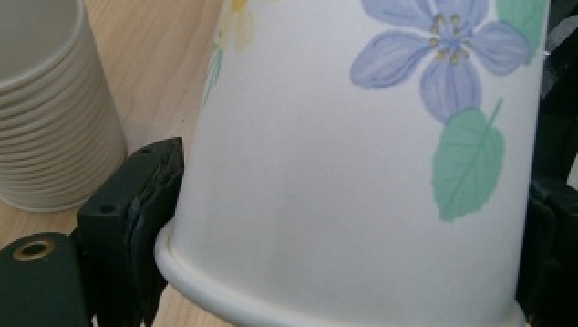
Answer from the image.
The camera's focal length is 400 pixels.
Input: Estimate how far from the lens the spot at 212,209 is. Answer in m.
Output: about 0.067 m
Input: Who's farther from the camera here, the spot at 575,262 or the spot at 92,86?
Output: the spot at 92,86
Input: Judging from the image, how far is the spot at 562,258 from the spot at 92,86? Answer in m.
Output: about 0.166 m
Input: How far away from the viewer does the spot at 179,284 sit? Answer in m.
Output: about 0.067 m
